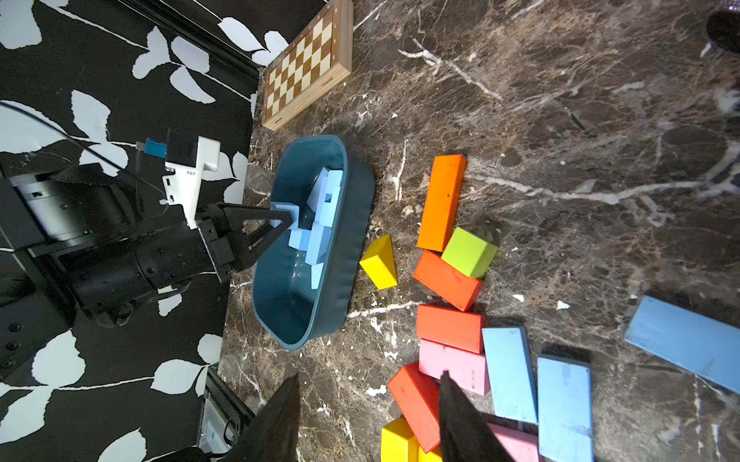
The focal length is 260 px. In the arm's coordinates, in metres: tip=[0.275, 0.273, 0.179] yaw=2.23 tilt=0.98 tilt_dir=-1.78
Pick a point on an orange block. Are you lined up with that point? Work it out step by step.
Orange block: at (416, 403)
Going straight down, the gripper lands at: (504, 341)
Offset right in the image ≈ -0.072 m
Offset up in the image ≈ -0.054 m
Image right, in the arm's axes = (cos(yaw), sin(yaw)) = (cos(2.23), sin(2.23)) = (-0.612, 0.790)
Image up, in the arm's axes = (-sin(yaw), cos(yaw)) = (-0.790, -0.612)
Move = offset right × image right + offset up × image up = -0.072 × (-0.612, 0.790) + (-0.054) × (-0.790, -0.612) = (0.087, -0.024) m
Target = tip + move = (0.275, 0.273) + (0.087, -0.024) = (0.362, 0.249) m
Distance to move = √(0.087² + (-0.024)²) = 0.090 m
Lined up (within 0.02 m)? 0.090 ≥ 0.02, so no
